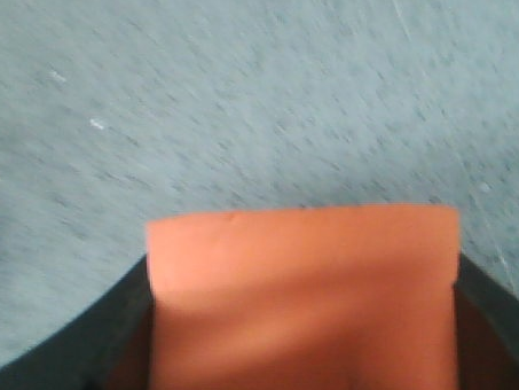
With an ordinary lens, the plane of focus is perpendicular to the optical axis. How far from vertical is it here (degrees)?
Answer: 70 deg
